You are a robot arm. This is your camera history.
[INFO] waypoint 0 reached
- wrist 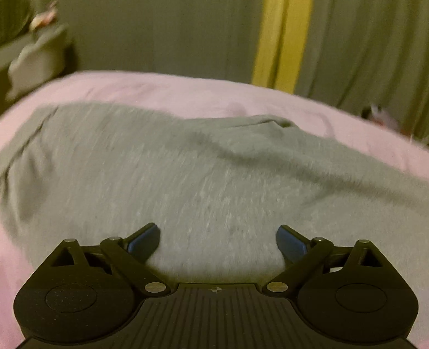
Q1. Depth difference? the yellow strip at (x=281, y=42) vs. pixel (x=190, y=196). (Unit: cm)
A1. 67.1cm

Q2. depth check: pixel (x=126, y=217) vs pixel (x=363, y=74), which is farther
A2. pixel (x=363, y=74)

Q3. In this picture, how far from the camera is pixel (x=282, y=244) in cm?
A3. 13.4cm

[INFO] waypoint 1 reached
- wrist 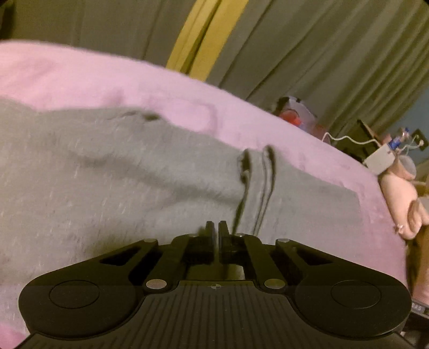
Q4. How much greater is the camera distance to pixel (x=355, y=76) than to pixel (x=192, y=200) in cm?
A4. 73.1cm

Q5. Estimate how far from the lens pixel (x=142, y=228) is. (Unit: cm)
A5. 16.6cm

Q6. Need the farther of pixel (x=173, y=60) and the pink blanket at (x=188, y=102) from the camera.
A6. pixel (x=173, y=60)

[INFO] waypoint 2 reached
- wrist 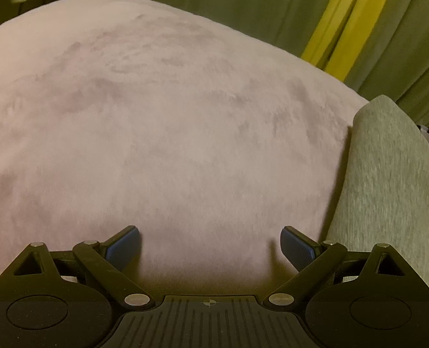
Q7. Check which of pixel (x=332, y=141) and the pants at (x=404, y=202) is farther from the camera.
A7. pixel (x=332, y=141)

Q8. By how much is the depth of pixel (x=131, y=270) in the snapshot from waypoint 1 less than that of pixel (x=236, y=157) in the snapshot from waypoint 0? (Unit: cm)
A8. 13.7cm

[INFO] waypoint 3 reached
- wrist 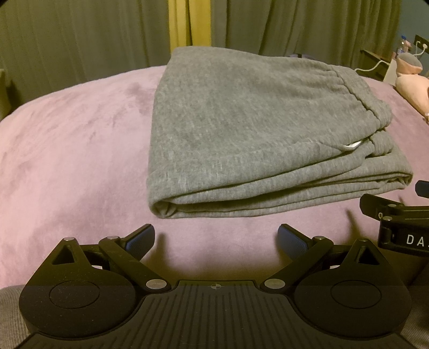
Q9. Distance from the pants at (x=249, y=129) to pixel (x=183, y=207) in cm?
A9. 10.7cm

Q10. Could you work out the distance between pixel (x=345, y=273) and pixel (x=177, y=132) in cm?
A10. 17.9cm

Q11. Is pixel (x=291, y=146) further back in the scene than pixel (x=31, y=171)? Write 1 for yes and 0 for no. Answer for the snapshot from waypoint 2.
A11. 1

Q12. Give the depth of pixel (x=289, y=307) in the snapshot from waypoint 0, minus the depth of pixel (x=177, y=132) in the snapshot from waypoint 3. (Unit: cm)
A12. -14.1cm

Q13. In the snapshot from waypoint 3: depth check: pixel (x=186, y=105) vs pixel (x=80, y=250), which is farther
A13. pixel (x=186, y=105)

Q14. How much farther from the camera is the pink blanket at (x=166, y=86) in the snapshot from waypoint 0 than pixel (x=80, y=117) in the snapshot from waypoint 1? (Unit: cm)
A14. 20.6cm

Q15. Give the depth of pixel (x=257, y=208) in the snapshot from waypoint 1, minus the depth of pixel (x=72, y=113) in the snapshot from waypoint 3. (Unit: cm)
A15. -11.3cm

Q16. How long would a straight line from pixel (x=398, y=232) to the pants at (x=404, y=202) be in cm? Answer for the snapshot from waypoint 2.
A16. 3.4cm

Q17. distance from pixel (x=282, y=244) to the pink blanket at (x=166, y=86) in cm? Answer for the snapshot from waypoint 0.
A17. 36.7cm

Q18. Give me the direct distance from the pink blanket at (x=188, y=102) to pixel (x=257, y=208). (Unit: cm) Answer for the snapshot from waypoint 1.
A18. 20.9cm

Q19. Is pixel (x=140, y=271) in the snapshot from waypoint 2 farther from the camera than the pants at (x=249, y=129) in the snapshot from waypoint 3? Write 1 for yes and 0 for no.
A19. 0

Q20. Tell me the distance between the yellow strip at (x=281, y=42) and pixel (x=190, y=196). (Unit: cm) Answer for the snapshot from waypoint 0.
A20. 102.7cm

